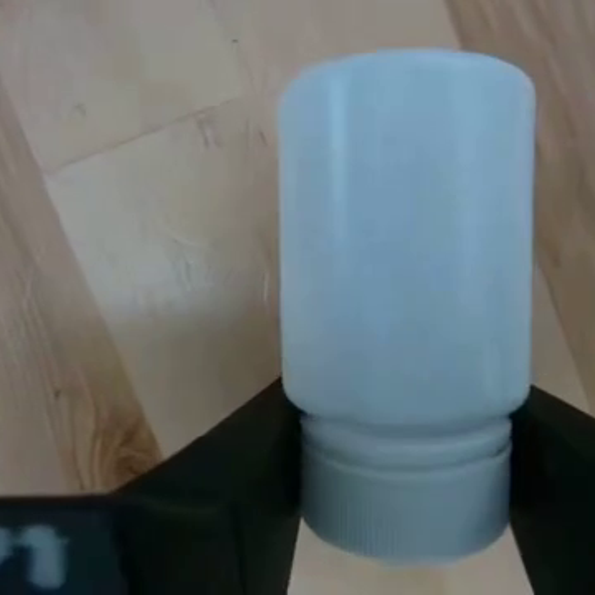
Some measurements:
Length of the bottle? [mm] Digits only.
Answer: 70
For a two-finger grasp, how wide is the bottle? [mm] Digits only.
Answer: 37
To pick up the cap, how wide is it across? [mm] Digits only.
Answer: 19
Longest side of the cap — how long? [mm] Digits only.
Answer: 32
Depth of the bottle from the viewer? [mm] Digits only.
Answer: 69
